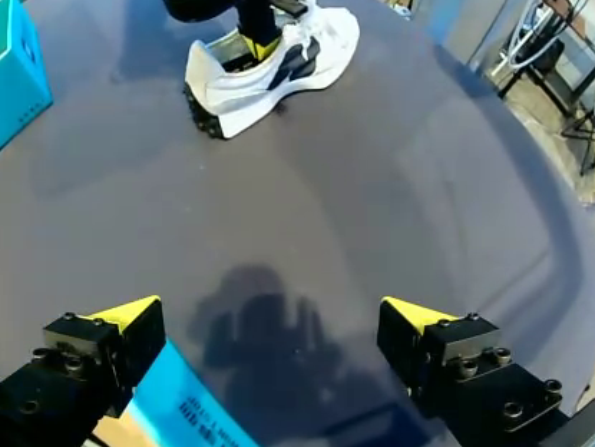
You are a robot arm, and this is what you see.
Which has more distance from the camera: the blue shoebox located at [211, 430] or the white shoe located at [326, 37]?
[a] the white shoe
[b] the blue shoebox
a
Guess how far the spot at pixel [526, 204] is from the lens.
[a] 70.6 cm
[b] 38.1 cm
b
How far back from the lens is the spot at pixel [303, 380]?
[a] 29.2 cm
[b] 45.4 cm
a
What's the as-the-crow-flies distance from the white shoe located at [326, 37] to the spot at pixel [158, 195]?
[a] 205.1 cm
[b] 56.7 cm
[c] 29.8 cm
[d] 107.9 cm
c
